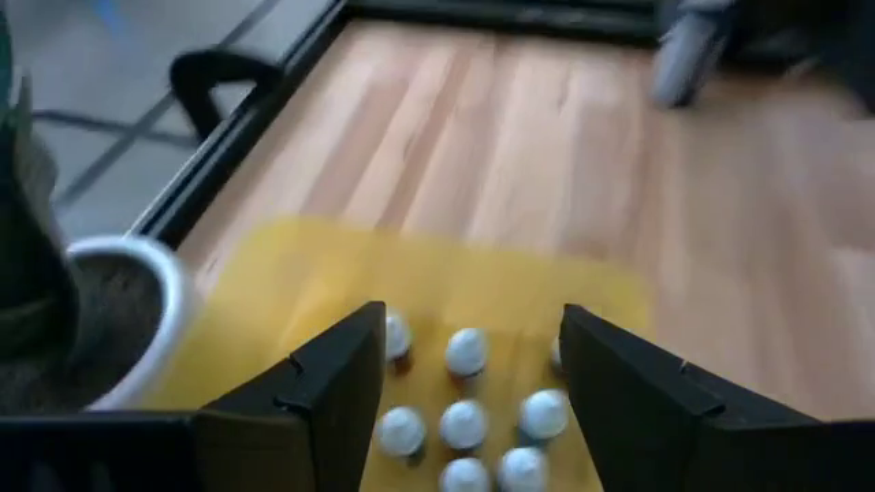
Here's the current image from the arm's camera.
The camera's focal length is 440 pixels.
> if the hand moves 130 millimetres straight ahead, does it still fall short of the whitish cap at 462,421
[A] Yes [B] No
B
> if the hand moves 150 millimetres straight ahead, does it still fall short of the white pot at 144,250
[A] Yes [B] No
B
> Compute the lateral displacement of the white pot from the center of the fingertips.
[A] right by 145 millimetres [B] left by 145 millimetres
B
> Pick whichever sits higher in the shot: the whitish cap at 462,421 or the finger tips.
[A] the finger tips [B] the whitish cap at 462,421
A
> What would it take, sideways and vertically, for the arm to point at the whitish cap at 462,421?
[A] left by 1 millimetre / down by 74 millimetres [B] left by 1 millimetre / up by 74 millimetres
A
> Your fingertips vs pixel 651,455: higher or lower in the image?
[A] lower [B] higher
B
